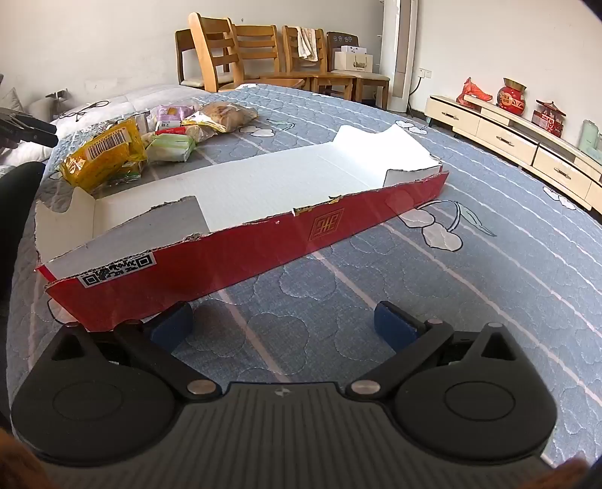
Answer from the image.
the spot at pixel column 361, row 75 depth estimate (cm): 201.0
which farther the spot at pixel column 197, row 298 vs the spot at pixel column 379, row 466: spot at pixel column 197, row 298
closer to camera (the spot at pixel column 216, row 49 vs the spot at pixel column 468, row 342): spot at pixel column 468, row 342
